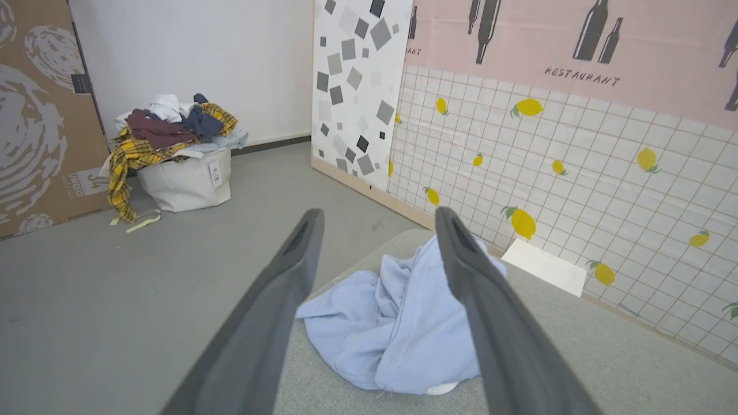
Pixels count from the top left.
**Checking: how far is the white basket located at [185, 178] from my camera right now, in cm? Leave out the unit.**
108.1

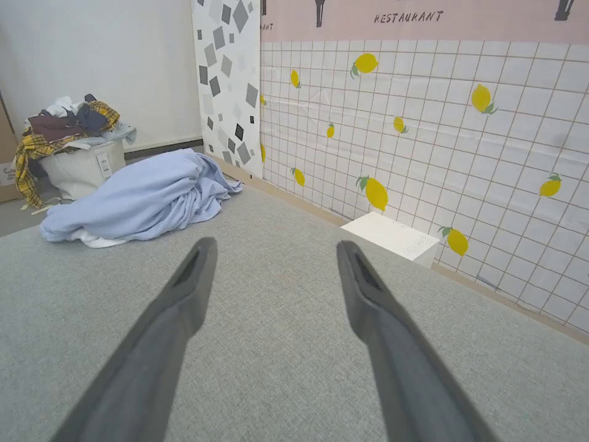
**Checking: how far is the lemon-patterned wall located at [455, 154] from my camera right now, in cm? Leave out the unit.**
77.2

